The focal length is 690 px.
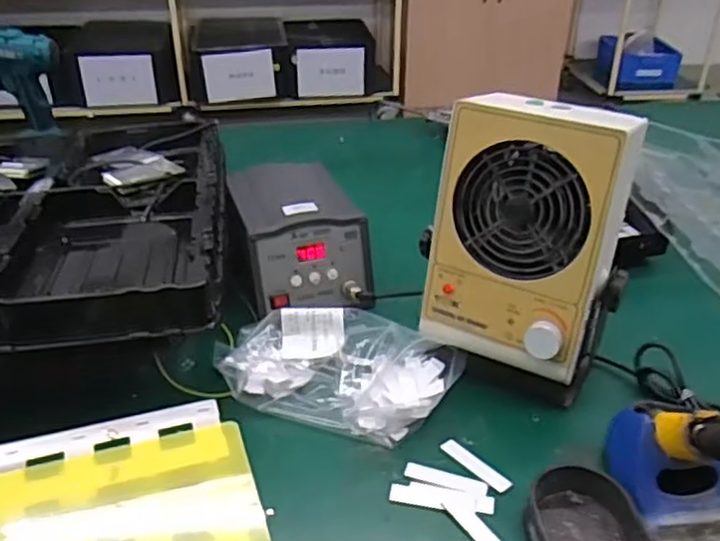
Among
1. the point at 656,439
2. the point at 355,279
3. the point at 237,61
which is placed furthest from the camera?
the point at 237,61

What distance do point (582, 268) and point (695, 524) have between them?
0.199 m

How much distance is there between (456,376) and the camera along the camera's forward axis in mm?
612

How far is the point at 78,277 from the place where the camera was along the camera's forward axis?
1.952ft

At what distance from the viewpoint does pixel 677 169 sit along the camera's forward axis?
924 millimetres

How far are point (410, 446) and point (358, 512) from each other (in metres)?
0.080

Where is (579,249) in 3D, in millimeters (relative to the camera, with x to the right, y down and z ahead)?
(171, -17, 534)

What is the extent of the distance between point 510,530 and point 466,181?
0.272 metres

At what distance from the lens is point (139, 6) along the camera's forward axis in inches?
100.24

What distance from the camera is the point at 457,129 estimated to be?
0.552 meters

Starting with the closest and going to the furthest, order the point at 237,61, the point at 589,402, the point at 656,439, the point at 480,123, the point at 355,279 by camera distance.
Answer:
the point at 656,439 < the point at 480,123 < the point at 589,402 < the point at 355,279 < the point at 237,61

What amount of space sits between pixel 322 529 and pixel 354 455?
78 millimetres

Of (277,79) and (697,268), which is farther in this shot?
(277,79)

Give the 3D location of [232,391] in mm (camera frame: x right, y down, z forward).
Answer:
(-113, 108, 609)

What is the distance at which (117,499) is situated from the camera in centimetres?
34.7

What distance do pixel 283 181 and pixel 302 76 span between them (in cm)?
199.2

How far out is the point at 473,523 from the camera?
1.635ft

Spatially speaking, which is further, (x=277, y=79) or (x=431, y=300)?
(x=277, y=79)

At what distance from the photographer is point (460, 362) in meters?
0.620

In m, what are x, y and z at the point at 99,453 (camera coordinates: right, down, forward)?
(-0.142, 0.100, 0.373)

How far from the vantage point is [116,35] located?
259.1 centimetres

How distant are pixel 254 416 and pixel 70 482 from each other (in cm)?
24.3

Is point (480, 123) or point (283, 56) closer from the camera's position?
point (480, 123)
